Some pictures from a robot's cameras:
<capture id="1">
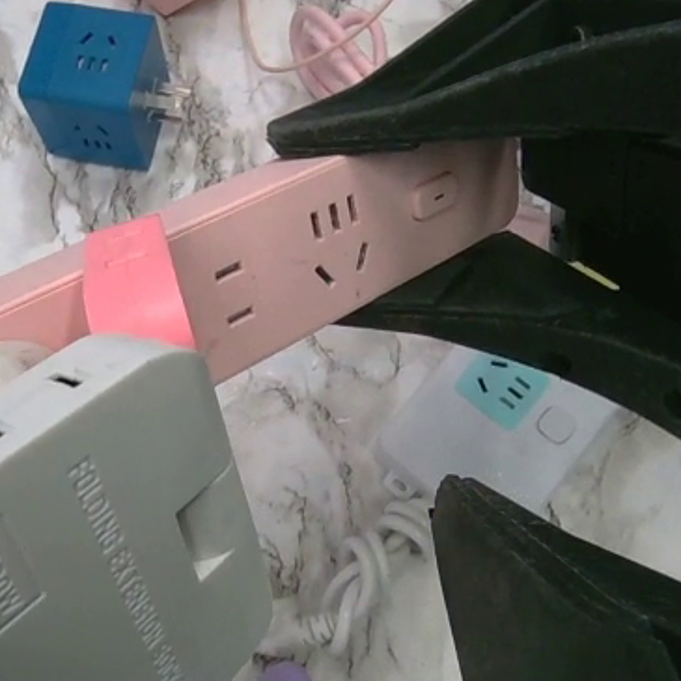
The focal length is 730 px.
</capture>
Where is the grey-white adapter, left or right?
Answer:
left
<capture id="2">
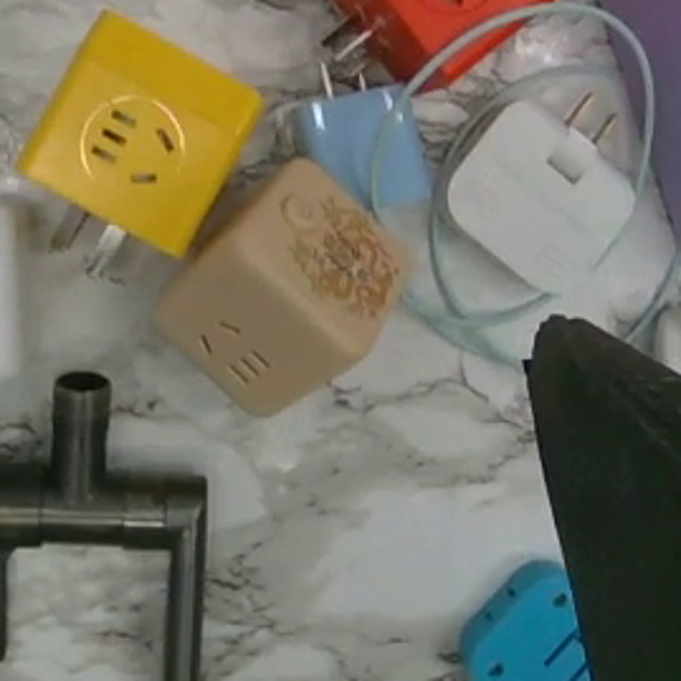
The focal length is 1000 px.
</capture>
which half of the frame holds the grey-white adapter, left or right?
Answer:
right
